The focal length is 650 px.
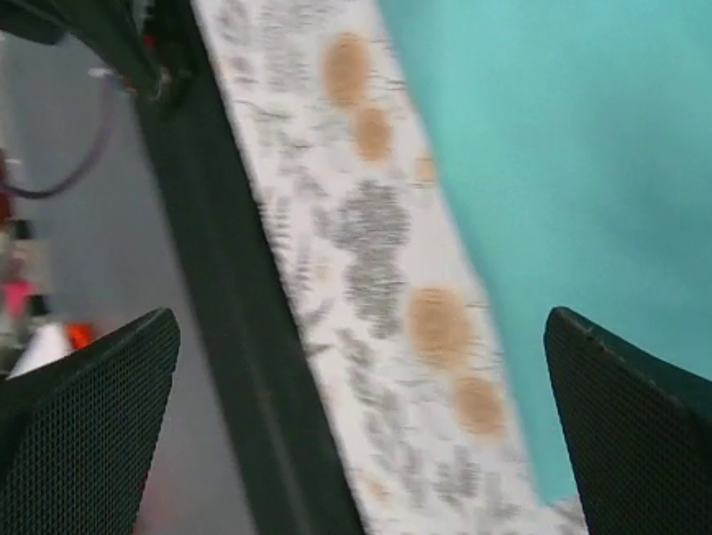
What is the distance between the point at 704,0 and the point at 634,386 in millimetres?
165

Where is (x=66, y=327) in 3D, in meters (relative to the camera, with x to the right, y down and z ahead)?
(-0.321, 0.066, 0.720)

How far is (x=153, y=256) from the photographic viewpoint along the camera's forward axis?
56.5 cm

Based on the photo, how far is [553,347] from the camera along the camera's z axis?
0.146 m

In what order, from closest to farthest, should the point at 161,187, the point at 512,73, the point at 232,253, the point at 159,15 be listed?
the point at 512,73 < the point at 232,253 < the point at 159,15 < the point at 161,187

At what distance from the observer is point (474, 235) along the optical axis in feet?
0.961

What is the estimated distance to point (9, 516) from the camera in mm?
82

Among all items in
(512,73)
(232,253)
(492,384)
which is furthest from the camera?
(232,253)

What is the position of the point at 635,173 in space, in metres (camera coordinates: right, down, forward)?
(0.102, -0.034, 0.231)

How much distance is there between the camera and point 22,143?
0.854 meters

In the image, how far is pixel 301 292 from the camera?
1.318 ft

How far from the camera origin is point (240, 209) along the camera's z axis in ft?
1.461

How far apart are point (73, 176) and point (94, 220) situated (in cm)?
7.6

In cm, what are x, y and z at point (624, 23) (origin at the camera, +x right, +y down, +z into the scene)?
(9.7, -8.8, 22.6)

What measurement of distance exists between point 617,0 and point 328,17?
0.171 m

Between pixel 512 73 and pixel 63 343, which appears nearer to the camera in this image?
pixel 512 73

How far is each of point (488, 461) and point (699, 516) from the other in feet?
0.753

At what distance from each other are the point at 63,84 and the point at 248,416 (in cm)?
45.9

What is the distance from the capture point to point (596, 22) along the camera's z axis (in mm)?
234

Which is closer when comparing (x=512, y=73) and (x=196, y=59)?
(x=512, y=73)

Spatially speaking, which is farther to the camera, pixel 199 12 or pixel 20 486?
pixel 199 12

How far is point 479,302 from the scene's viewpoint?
29.5cm
